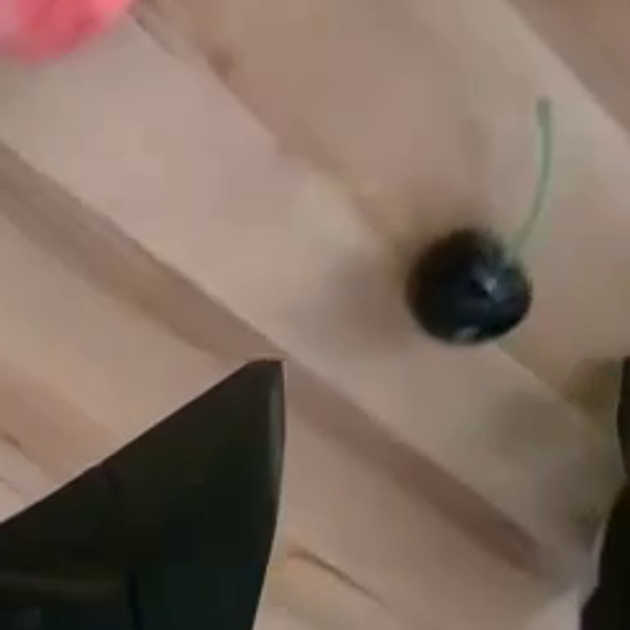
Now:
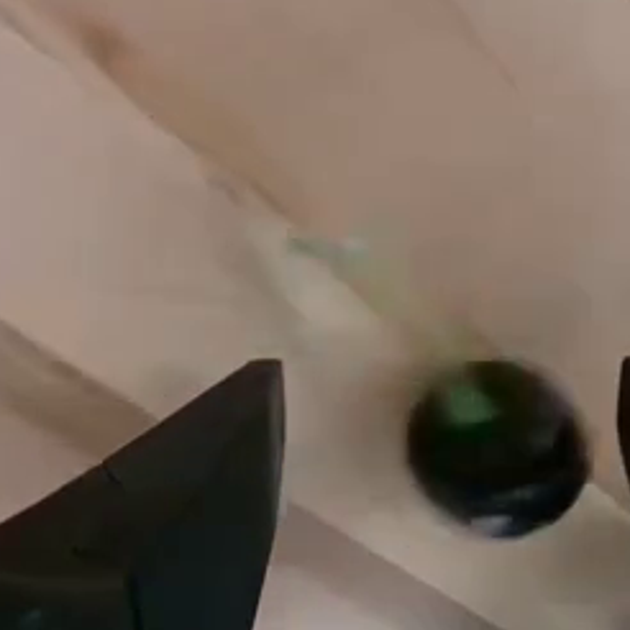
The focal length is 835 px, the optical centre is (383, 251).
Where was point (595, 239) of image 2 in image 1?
[521, 191]
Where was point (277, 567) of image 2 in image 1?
[306, 430]
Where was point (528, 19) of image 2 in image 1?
[476, 49]
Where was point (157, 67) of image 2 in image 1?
[250, 76]
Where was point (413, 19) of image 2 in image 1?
[406, 49]
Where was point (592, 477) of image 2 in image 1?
[526, 363]
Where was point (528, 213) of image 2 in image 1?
[478, 173]
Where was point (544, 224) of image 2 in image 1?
[488, 180]
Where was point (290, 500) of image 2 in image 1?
[317, 378]
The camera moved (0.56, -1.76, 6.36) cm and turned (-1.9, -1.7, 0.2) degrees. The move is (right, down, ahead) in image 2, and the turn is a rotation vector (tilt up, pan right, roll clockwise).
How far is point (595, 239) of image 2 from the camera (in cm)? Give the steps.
In image 1: (521, 191)
Lens distortion: small
Corrected for the turn = (521, 191) rotated by (1.9, 1.7, -0.2) degrees = (547, 162)
Parallax in y = 162 - 239 = -77 px
Pixels from centre = 162 - 251 = -89 px
Depth = (focal length * move down - pixels from centre * move ahead) / parallax = (835 * (-1.76) - (-89) * 6.36) / (-77) = (-1469.6 - (-566.04)) / (-77) = -903.56 / (-77) = 11.7 cm
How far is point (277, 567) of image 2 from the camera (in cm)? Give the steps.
In image 1: (306, 430)
Lens distortion: small
Corrected for the turn = (306, 430) rotated by (1.9, 1.7, -0.2) degrees = (332, 401)
Parallax in y = 401 - 567 = -166 px
Pixels from centre = 401 - 251 = 150 px
Depth = (focal length * move down - pixels from centre * move ahead) / parallax = (835 * (-1.76) - 150 * 6.36) / (-166) = (-1469.6 - 954) / (-166) = -2423.6 / (-166) = 14.6 cm
